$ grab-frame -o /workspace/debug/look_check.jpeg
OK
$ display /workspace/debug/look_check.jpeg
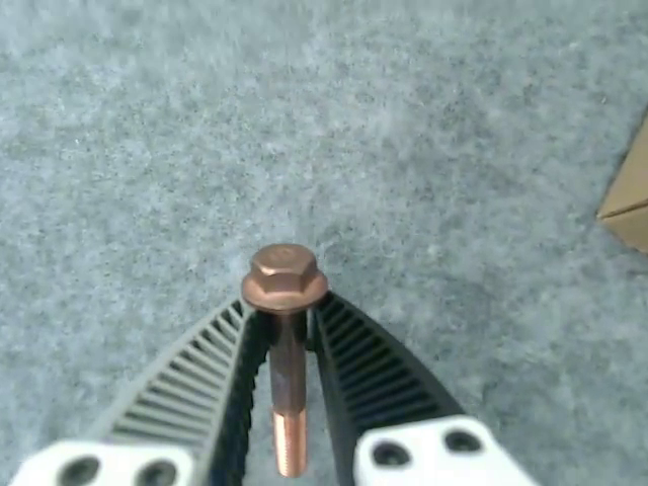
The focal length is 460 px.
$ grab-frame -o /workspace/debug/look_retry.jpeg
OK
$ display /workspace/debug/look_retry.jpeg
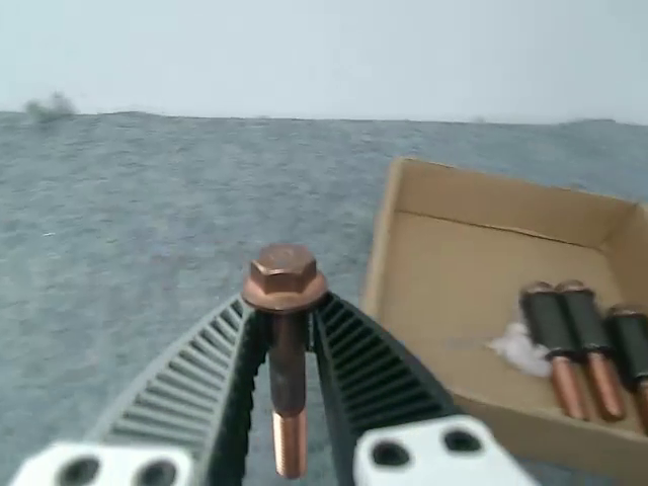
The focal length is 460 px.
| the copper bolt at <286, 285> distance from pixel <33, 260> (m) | 0.269 |
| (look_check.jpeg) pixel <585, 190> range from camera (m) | 0.166 |
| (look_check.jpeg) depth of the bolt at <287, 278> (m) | 0.111 |
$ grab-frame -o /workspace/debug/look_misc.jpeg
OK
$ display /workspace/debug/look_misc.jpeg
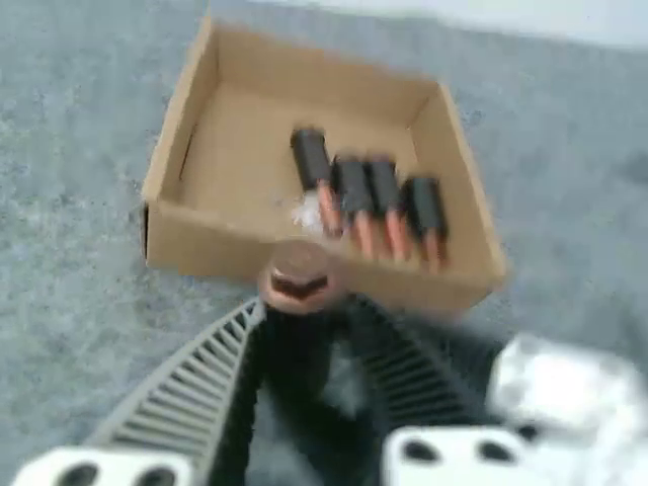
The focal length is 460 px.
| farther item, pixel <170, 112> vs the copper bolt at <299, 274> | pixel <170, 112> |
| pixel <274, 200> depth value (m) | 0.256 |
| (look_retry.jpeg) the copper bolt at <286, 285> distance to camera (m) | 0.114 |
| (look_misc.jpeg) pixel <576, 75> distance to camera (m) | 0.488 |
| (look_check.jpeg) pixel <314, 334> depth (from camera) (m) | 0.115 |
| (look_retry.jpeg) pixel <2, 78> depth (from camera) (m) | 0.403 |
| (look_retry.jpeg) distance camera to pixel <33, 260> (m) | 0.309 |
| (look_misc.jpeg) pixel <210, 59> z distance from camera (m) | 0.280 |
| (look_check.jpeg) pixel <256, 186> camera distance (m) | 0.156 |
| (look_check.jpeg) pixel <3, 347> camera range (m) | 0.140 |
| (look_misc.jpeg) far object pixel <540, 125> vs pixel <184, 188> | pixel <540, 125> |
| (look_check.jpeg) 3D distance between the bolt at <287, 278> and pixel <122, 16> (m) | 0.127 |
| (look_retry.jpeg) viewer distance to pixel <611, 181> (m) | 0.439 |
